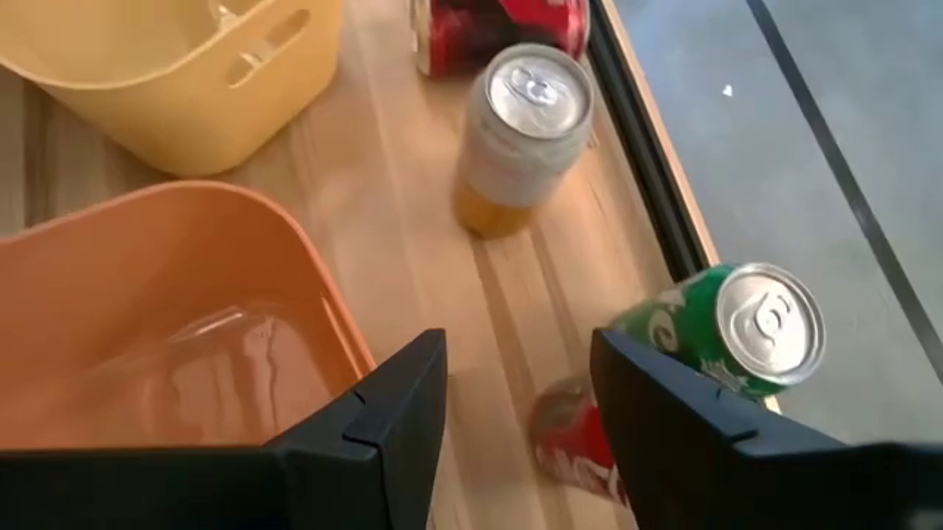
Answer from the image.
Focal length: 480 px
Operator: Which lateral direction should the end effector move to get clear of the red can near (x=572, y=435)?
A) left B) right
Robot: A) left
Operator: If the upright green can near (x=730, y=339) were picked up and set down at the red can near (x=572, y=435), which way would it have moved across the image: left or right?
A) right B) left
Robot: B) left
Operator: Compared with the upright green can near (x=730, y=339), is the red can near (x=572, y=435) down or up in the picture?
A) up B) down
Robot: B) down
